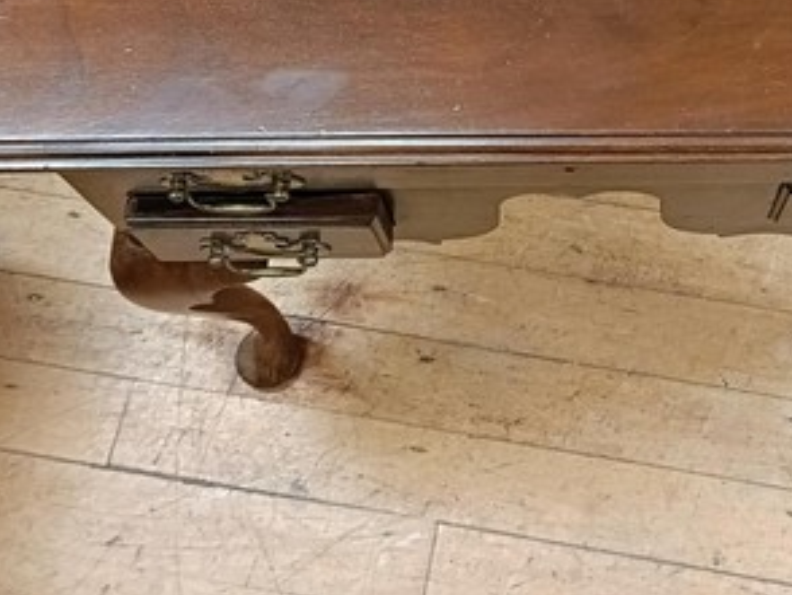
Q: From the camera, how far is the carved wooden foot at <211, 300>? Reply in plain English.
A: Depth: 1.61 m.
